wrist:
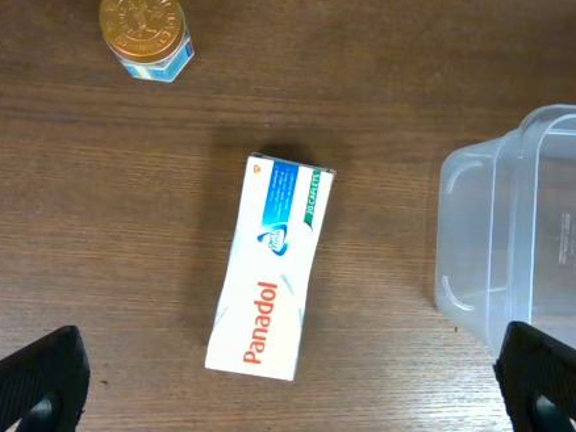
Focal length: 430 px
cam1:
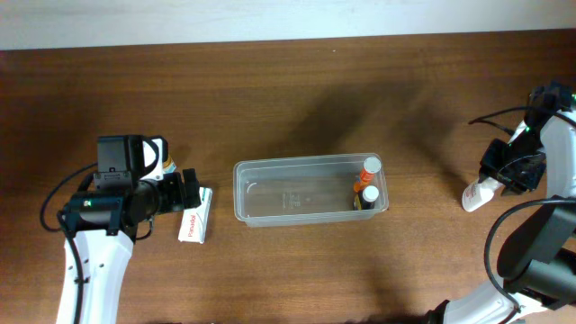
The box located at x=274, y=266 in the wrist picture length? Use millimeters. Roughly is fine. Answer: 119 mm
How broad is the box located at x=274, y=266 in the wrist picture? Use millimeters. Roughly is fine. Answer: 45 mm
